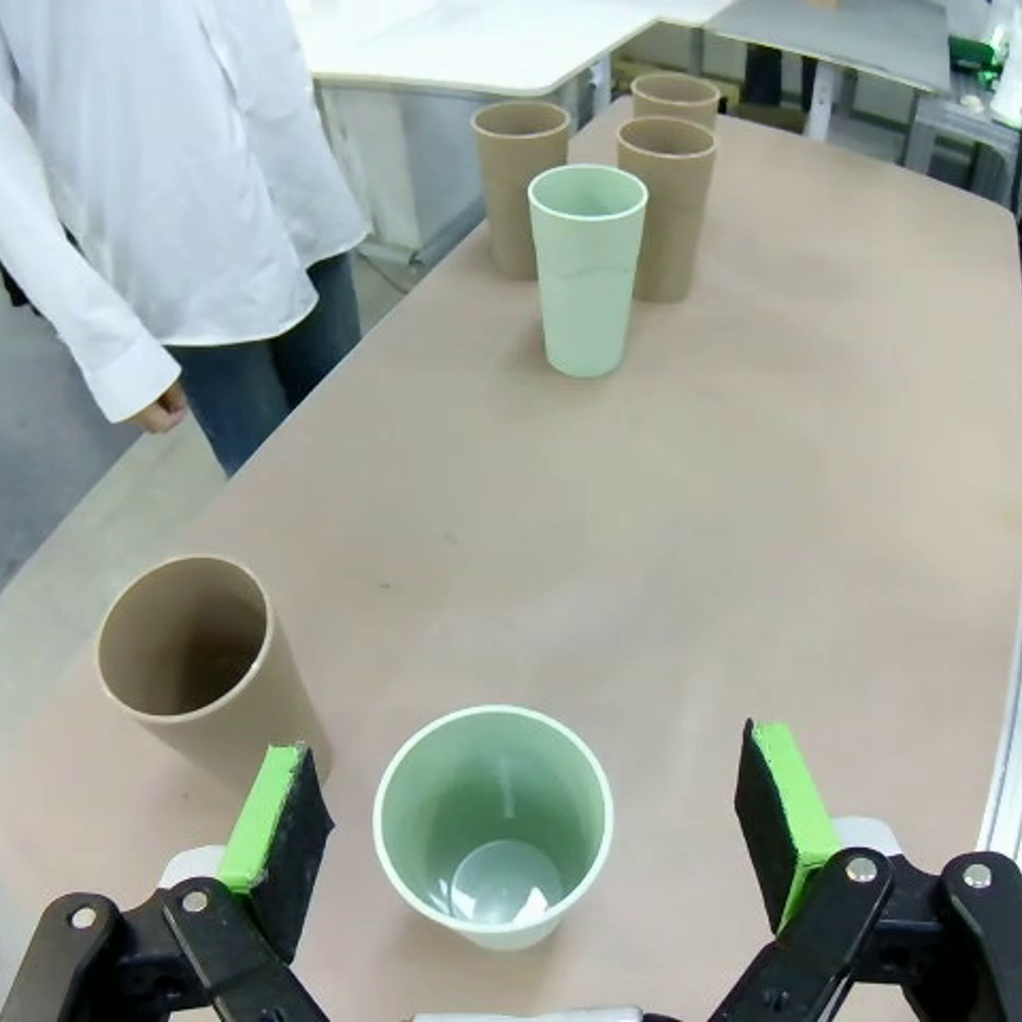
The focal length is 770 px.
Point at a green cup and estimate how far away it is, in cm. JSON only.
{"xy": [588, 233], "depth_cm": 51.1}
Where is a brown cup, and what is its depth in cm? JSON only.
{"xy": [196, 658], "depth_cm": 39.6}
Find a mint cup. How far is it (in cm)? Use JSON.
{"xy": [495, 808], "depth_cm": 36.7}
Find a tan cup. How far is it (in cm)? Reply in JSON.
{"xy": [522, 137], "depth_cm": 59.8}
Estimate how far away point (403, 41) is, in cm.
129.3
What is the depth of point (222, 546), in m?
0.56
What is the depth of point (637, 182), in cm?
53.0
